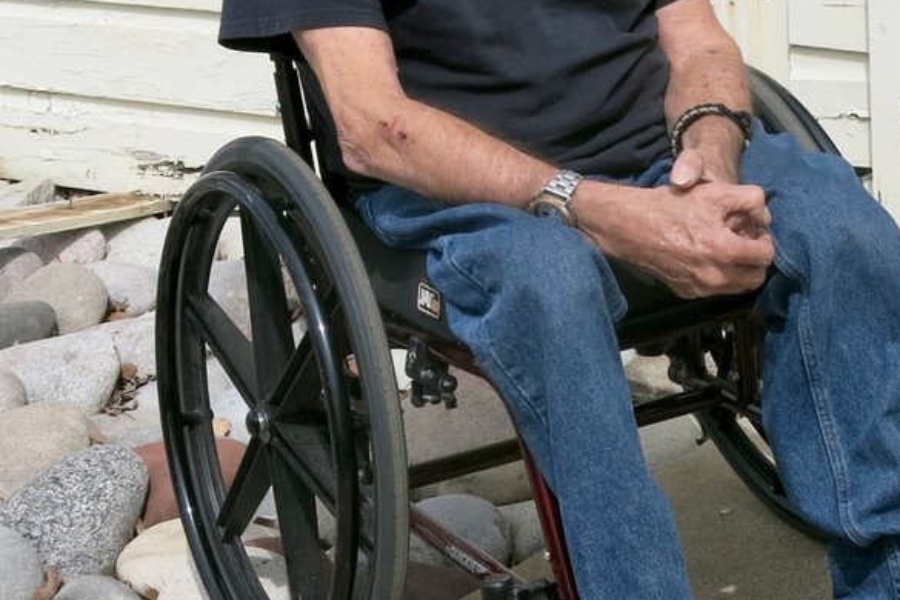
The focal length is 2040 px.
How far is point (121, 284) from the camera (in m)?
4.535
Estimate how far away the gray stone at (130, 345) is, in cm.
423.0
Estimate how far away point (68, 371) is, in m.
4.027
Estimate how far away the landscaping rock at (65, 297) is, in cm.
443.4
